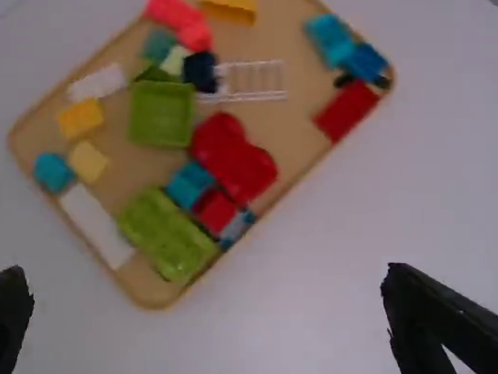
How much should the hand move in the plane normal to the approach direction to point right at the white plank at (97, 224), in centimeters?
11.5 cm left; 16.4 cm down
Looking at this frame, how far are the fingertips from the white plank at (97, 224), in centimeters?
31.4 cm
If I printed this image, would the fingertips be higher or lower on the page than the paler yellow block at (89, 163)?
lower
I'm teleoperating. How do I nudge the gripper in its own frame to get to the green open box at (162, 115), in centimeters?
4.6 cm left; 5.9 cm down; 28.6 cm forward
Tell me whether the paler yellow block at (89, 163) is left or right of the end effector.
left
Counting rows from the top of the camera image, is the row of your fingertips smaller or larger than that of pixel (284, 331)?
smaller
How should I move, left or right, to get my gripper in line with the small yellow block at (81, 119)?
left
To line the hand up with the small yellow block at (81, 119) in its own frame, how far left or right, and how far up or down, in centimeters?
13.6 cm left; 6.9 cm down
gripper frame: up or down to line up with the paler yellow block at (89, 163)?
down
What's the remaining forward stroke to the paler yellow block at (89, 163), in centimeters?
27.5 cm
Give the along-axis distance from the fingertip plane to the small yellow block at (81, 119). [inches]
11.9 in
